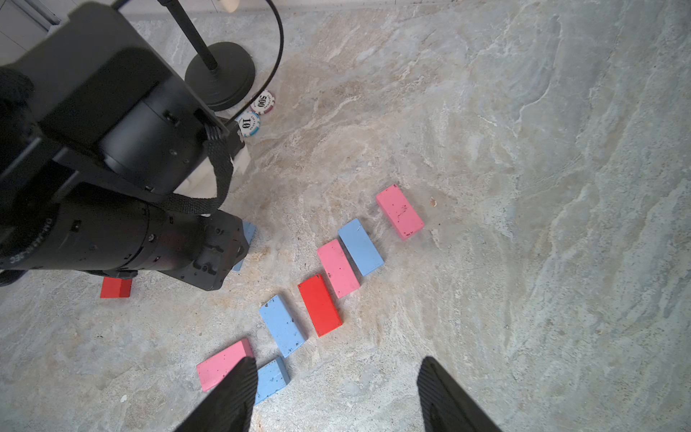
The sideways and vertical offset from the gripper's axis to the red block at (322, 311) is 1.6 cm to the left and 11.4 cm down.
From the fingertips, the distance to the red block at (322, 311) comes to 18.5 cm.
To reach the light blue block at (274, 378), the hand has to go left.
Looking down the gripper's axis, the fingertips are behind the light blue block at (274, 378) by 10.5 cm.
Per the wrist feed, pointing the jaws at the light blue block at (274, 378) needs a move down.
